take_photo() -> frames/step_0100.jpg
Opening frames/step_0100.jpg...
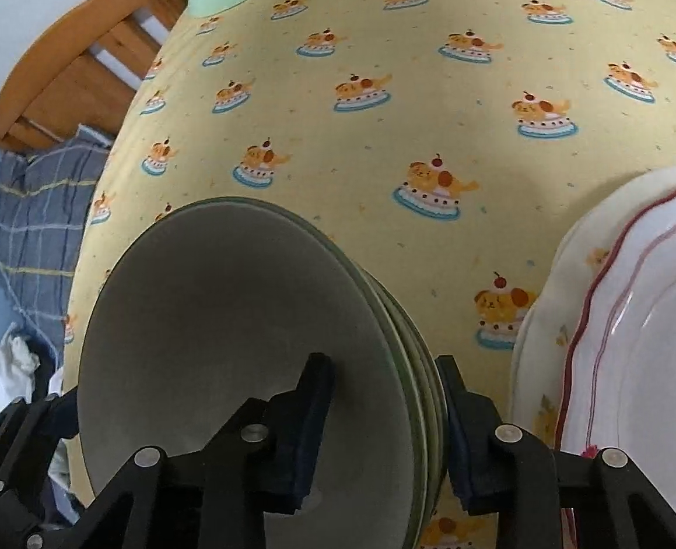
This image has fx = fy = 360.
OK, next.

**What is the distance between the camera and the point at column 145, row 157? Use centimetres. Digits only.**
27.9

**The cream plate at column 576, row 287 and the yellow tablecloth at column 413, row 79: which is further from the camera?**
yellow tablecloth

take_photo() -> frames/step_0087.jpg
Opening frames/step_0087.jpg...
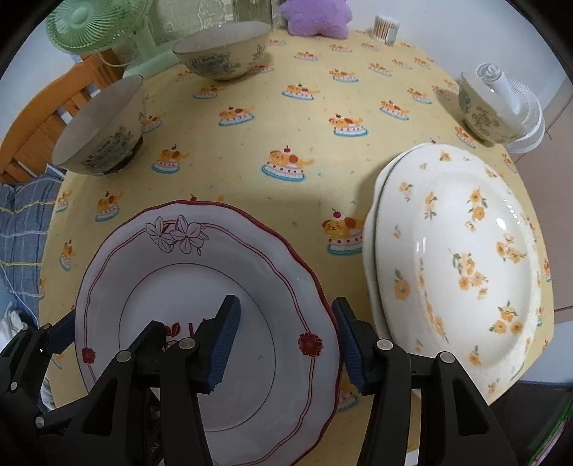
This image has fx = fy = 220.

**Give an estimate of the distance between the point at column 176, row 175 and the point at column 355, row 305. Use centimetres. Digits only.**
18.3

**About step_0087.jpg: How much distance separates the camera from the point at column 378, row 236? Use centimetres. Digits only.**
11.3

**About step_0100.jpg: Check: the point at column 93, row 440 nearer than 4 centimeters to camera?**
no

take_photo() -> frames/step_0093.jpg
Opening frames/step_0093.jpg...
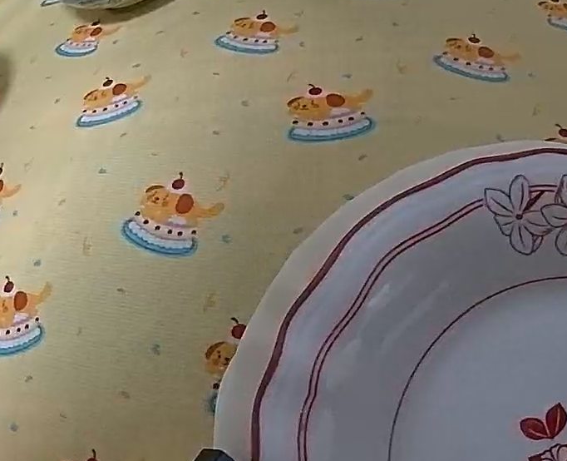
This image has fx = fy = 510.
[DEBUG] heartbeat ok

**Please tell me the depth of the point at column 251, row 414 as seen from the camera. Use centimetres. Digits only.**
12.0

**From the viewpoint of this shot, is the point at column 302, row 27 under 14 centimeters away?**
no

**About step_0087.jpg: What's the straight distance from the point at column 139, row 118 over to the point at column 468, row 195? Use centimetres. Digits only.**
30.6

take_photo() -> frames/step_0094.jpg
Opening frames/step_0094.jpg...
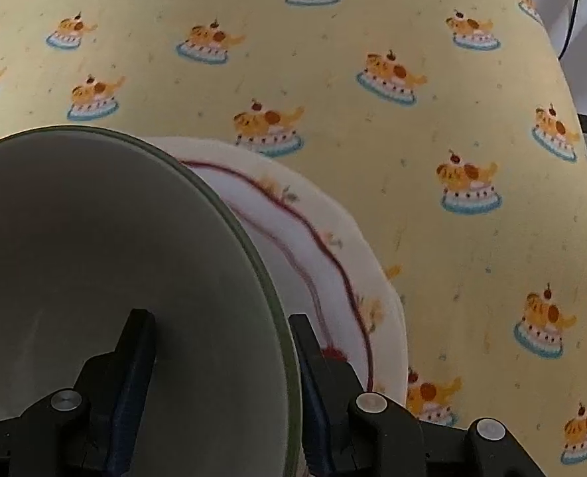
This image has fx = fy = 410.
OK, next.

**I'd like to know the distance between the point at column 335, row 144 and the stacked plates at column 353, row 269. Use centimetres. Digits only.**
8.4

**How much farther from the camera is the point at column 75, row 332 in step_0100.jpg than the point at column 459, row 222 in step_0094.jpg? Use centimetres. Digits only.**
5.9

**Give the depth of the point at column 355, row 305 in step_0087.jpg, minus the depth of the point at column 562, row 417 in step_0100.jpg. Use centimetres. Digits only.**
5.0

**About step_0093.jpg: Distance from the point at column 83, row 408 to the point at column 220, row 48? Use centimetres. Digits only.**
18.4

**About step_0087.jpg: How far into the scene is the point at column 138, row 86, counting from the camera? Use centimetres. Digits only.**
12.9

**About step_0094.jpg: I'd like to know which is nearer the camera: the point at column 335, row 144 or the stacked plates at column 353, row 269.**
stacked plates at column 353, row 269

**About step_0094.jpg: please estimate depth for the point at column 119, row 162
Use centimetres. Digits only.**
7.9

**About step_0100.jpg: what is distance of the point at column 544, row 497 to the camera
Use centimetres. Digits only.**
5.1

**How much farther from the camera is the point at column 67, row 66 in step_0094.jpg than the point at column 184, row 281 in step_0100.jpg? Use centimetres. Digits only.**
11.9

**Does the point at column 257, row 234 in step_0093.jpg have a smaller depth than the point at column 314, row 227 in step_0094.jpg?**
no

